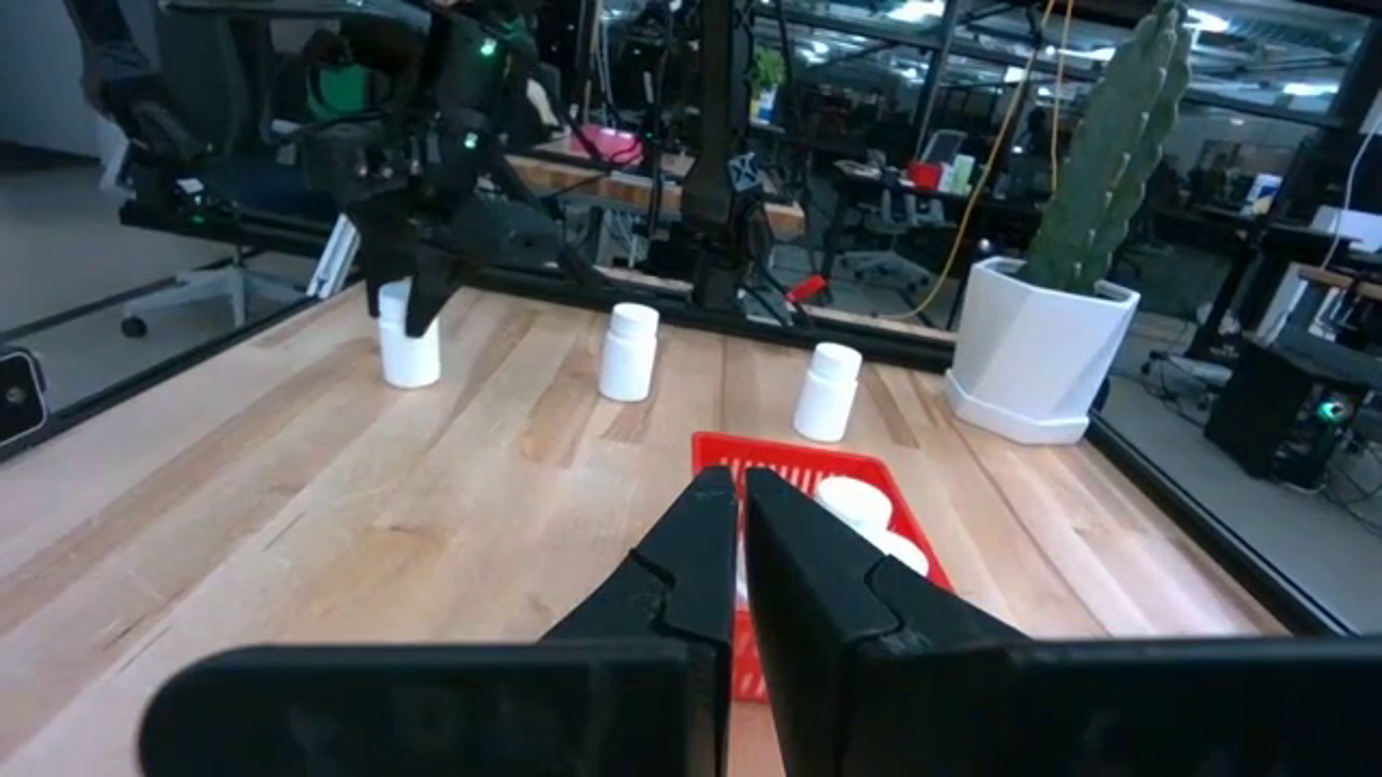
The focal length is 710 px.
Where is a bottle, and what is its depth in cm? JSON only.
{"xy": [631, 337], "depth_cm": 54.2}
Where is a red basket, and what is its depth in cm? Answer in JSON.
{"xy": [804, 465], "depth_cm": 39.5}
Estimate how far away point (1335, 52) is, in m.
3.66
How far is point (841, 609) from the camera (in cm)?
6.4
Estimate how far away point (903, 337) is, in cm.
78.3
